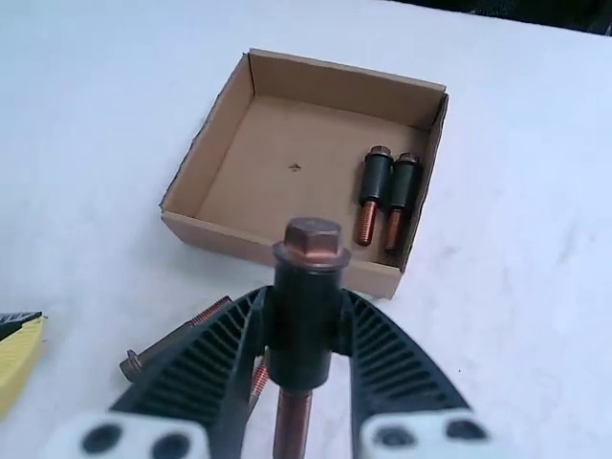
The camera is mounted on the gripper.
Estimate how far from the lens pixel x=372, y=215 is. The depth is 29 centimetres.
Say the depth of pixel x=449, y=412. It's about 8 centimetres away.
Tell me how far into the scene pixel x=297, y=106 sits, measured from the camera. Around 36 centimetres.
